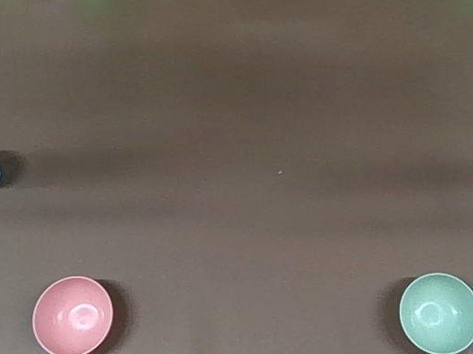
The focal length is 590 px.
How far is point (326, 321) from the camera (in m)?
1.027
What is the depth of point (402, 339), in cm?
100.4
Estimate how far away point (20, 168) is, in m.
1.142
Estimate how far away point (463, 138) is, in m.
1.141
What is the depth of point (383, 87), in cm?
117.9
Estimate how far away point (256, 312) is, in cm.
103.4
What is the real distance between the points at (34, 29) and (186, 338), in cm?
72.5
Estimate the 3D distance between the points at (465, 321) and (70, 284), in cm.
68.6
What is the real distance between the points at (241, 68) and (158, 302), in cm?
49.1
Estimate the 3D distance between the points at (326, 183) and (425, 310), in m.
0.287
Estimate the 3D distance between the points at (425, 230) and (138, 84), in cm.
63.3
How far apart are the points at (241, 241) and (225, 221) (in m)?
0.049
